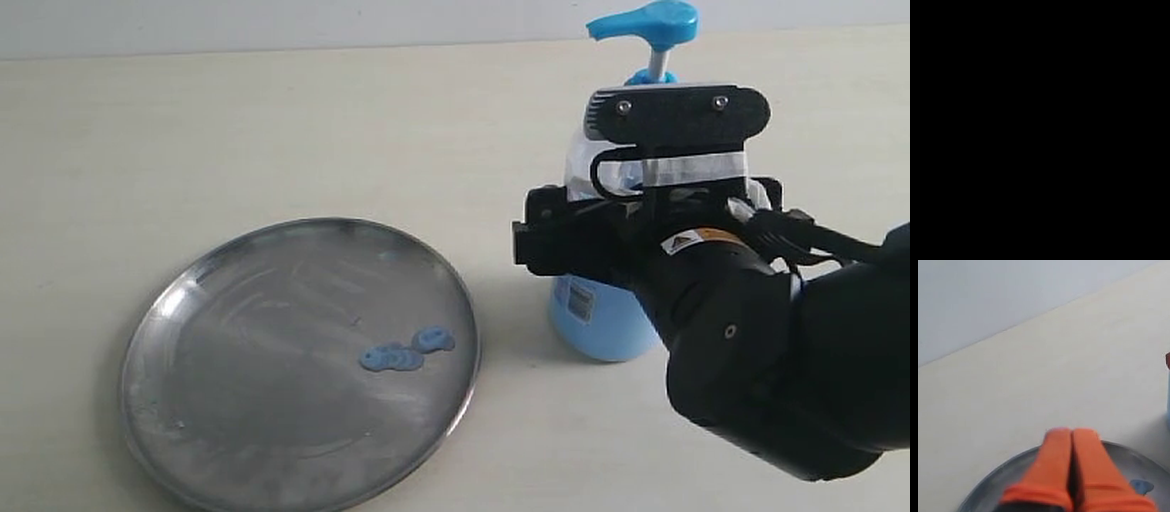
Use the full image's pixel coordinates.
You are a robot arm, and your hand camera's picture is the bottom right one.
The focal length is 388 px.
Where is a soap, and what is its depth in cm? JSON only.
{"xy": [1141, 486], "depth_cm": 42.7}
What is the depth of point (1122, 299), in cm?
81.7
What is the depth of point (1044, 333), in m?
0.731
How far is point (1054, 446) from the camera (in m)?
0.102
